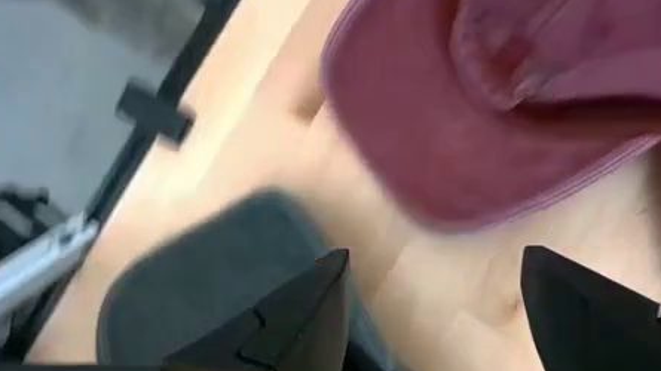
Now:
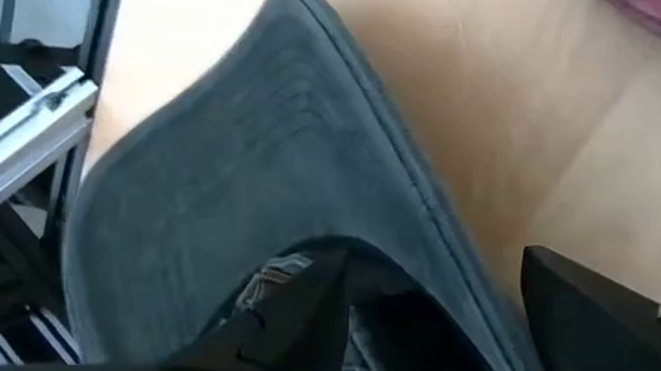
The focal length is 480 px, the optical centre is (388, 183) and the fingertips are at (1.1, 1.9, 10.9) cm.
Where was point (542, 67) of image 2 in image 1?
[377, 226]
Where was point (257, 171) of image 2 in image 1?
[237, 275]
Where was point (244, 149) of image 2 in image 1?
[229, 265]
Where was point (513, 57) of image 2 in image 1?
[366, 222]
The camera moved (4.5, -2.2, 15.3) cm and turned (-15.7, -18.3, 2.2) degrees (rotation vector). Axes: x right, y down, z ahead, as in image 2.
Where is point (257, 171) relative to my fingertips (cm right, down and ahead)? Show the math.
Match in image 1: (237, 275)
Lens distortion: small
With the camera's turn undone = (237, 275) rotated by (15.7, 18.3, -2.2) degrees = (398, 143)
Parallax in x = 398 - 257 = 141 px
Pixels from centre = 398 - 388 = 10 px
Depth = (focal length × move right - pixels from centre × move ahead) / parallax = (480 × 4.5 - 10 × 15.3) / 141 = (2160 - 153) / 141 = 2007 / 141 = 14.2 cm
Right of the camera = (x - centre x) × depth / focal length = (257 - 388) × 14.2 / 480 = -3.9 cm
Down from the camera = (y - centre y) × depth / focal length = (171 - 183) × 14.2 / 480 = -0.4 cm
From the fingertips = (right, down, depth) - fingertips = (-3.9, -0.4, 14.2) - (1.1, 1.9, 10.9) = (-5.0, -2.3, 3.3) cm
Between the fingers? no
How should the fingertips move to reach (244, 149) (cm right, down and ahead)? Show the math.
Match in image 1: (229, 265)
Lens distortion: small
With the camera's turn undone = (229, 265) rotated by (15.7, 18.3, -2.2) degrees = (390, 133)
Parallax in x = 390 - 244 = 146 px
Pixels from centre = 390 - 388 = 2 px
Depth = (focal length × move right - pixels from centre × move ahead) / parallax = (480 × 4.5 - 2 × 15.3) / 146 = (2160 - 30.6) / 146 = 2129.4 / 146 = 14.6 cm
Right of the camera = (x - centre x) × depth / focal length = (244 - 388) × 14.6 / 480 = -4.4 cm
Down from the camera = (y - centre y) × depth / focal length = (149 - 183) × 14.6 / 480 = -1.0 cm
From the fingertips = (right, down, depth) - fingertips = (-4.4, -1.0, 14.6) - (1.1, 1.9, 10.9) = (-5.5, -2.9, 3.7) cm
Between the fingers? no
